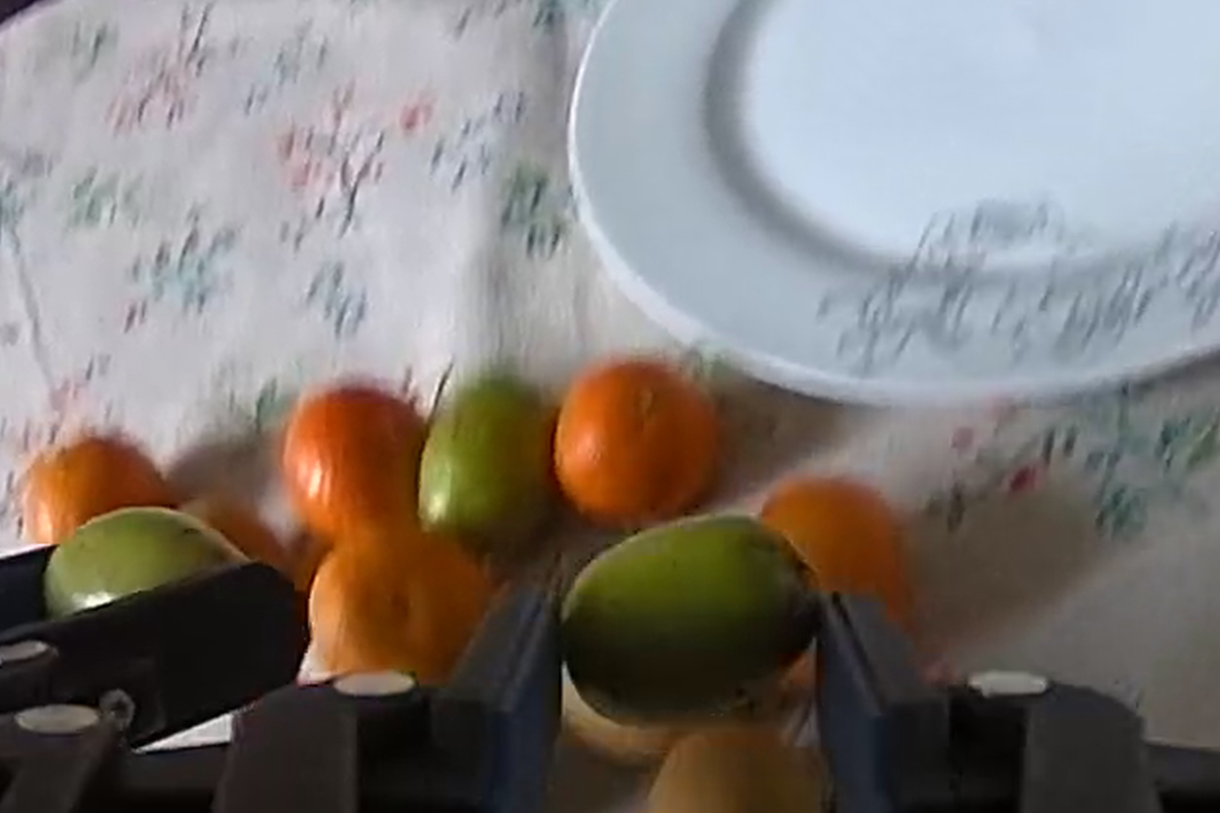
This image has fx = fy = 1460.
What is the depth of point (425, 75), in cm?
38.3
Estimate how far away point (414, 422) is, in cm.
27.8
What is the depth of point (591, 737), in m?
0.23
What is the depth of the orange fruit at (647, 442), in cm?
25.5
